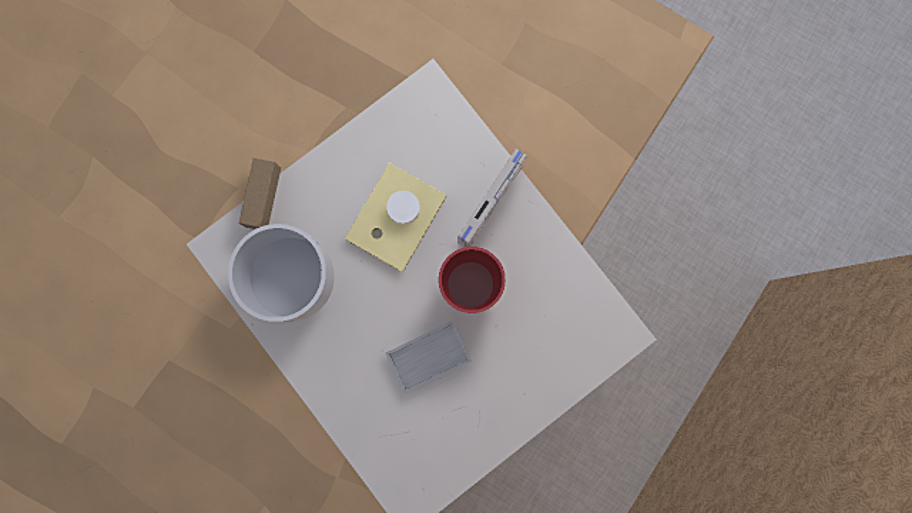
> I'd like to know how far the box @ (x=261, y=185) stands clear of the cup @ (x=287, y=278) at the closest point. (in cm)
0.7 cm
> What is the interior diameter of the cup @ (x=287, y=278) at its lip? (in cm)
7.6 cm
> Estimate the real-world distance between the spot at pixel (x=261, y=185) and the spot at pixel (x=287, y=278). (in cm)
8.7 cm
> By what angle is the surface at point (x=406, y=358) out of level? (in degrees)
1 degree
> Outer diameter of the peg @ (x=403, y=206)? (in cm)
2.9 cm
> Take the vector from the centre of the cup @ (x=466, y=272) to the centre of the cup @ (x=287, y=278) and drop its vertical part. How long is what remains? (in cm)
16.4 cm
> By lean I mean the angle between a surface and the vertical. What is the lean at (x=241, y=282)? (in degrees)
2 degrees
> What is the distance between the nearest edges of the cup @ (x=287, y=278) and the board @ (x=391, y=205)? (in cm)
2.0 cm
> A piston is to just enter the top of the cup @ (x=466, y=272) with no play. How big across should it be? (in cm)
5.1 cm
